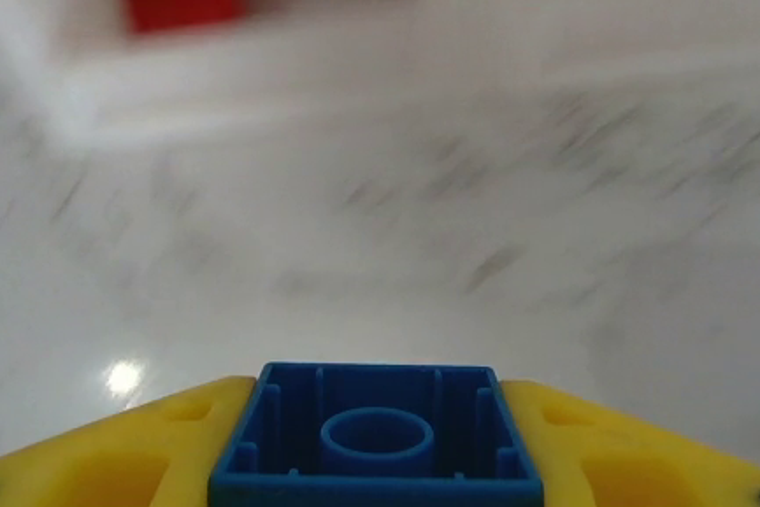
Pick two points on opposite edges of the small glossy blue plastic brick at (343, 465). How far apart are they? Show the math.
Actual span: about 3.2 cm
Opposite edges: (218, 465), (532, 465)
Span in the image = 532 - 218 = 314 px
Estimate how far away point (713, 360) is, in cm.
18.2
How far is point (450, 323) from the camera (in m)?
0.196
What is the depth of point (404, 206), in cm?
20.4
